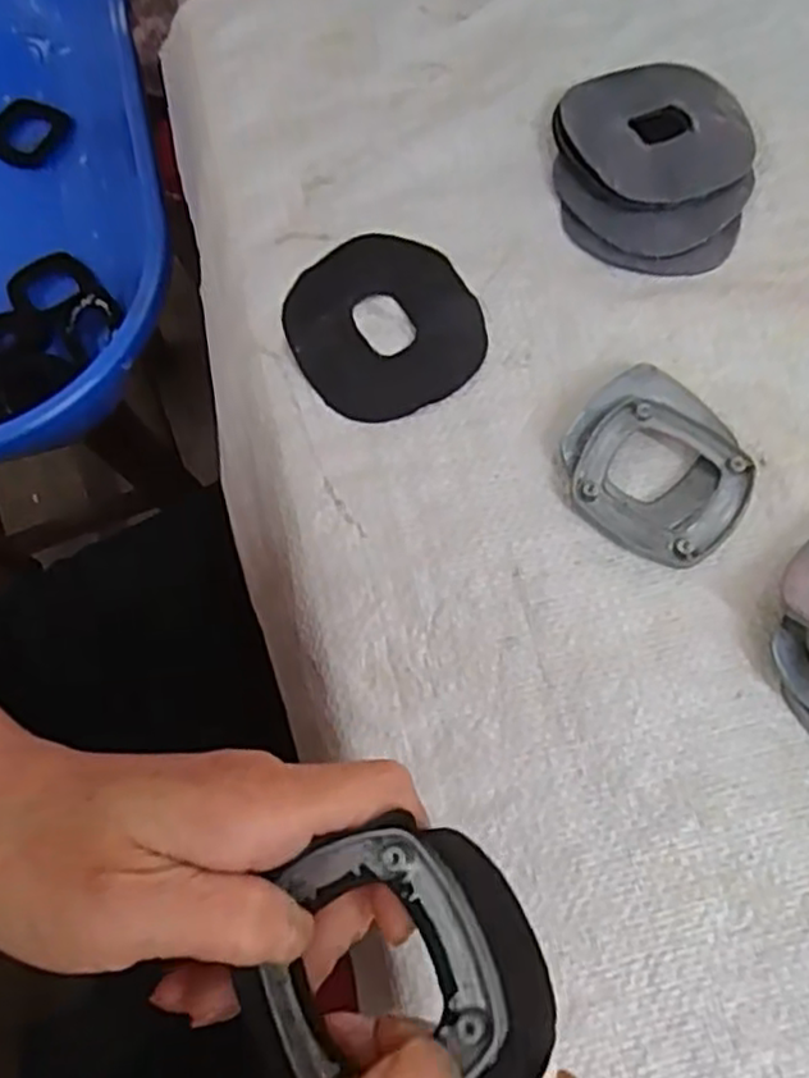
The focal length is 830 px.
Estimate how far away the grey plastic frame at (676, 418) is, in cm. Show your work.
Endpoints: (581, 413), (729, 534)
Physical size ≈ 7.4 cm
Apparent size = √((729 - 581)² + (534 - 413)²) = 191 px
Distance from the camera = focal length × physical size / apparent size = 830 × 7.4 / 191 = 32.2 cm
